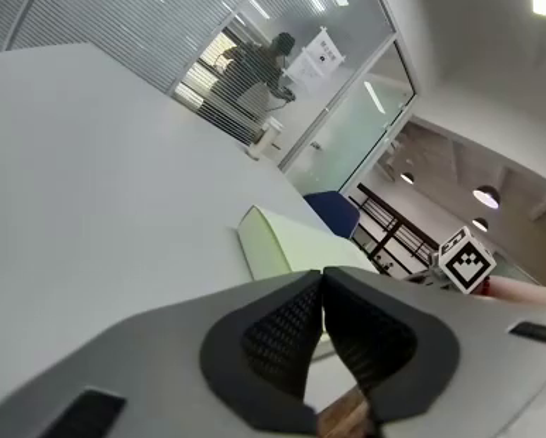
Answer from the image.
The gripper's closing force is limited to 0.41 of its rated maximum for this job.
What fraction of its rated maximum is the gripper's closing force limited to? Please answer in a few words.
0.41 of the rated maximum
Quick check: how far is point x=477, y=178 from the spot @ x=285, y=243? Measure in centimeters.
I get 611.6 cm.
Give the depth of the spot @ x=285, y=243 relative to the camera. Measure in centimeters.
The spot @ x=285, y=243 sits about 34.5 cm away.
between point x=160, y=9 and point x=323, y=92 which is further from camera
My answer is point x=323, y=92.
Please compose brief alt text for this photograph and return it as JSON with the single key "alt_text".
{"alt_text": "Tilted view past black gripper fingers towards a pale yellow-green block-like object on a white table, with glass partitions and a cube bearing a black-and-white marker in the background."}
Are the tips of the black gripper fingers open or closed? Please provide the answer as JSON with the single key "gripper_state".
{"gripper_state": "closed"}
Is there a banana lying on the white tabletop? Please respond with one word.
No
